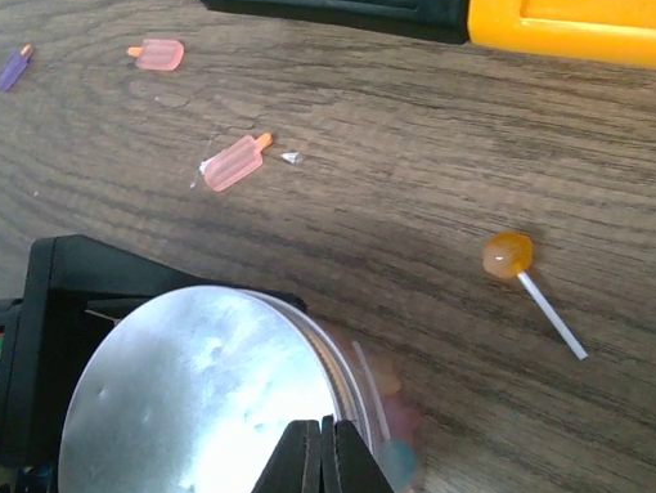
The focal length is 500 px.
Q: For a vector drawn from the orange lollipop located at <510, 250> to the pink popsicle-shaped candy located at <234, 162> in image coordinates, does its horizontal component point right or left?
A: left
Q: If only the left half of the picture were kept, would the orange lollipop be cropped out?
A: yes
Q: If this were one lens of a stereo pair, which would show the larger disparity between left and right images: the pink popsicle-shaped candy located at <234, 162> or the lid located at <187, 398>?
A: the lid
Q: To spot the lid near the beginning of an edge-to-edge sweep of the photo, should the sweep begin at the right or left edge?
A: left
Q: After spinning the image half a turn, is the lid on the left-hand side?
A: no
